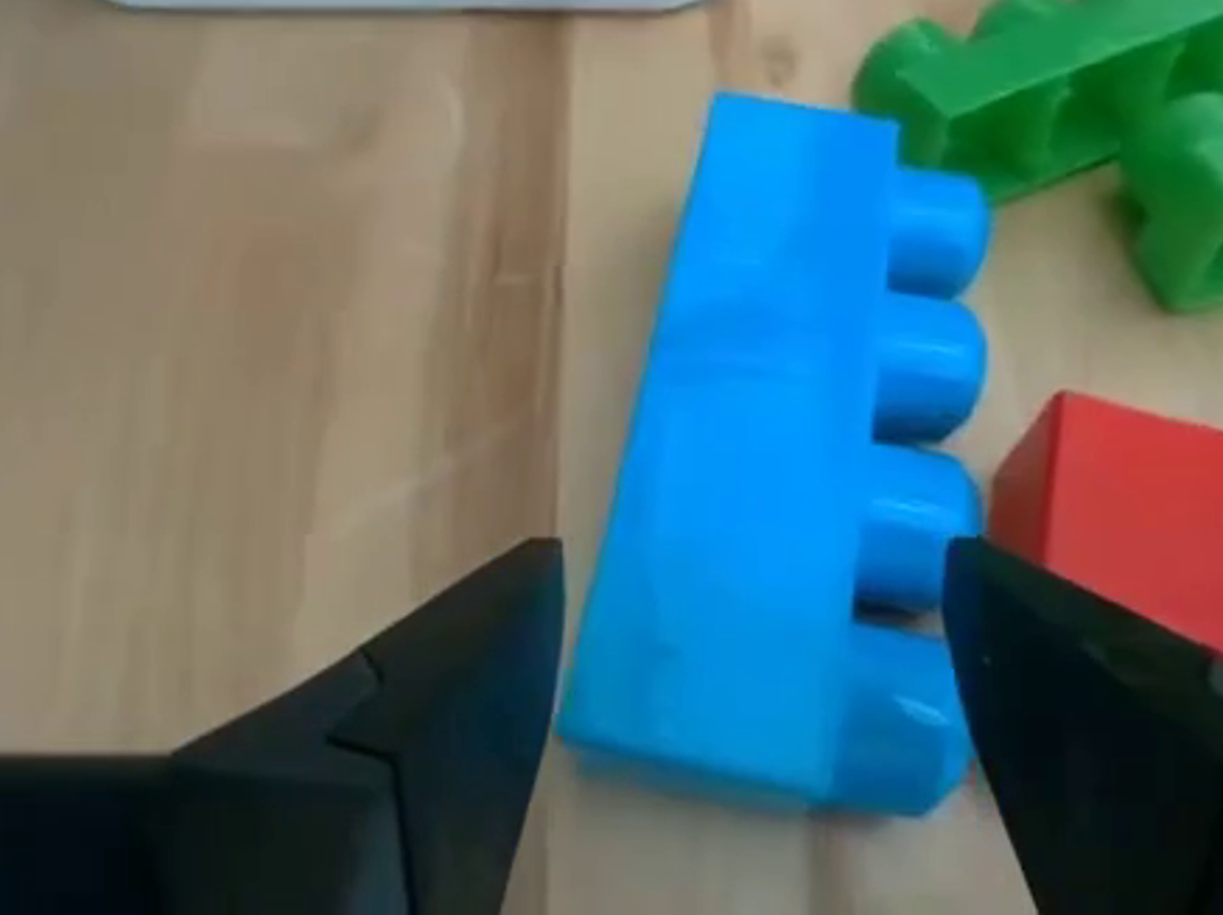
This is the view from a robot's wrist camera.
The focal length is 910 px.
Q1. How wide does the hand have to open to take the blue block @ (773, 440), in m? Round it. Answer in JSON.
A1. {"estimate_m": 0.06}

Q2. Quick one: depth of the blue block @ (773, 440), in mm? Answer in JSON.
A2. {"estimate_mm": 142}

